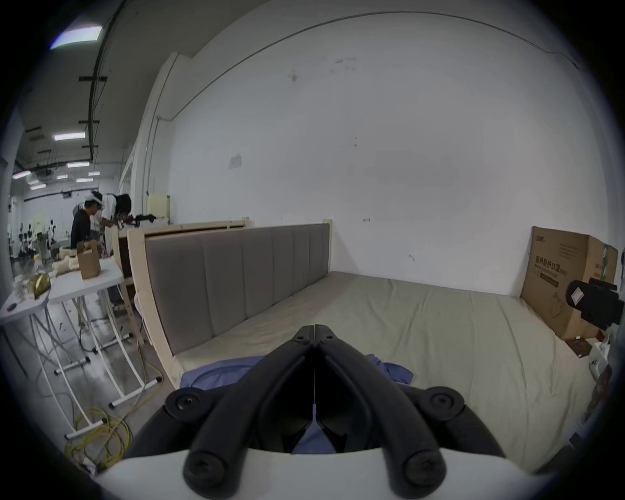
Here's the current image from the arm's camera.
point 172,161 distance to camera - 2.67 meters.
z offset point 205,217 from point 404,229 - 1.06 meters.
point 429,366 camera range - 0.40 meters.
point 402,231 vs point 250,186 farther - Point 250,186.
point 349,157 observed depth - 1.21 meters.
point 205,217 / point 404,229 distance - 2.31 meters.
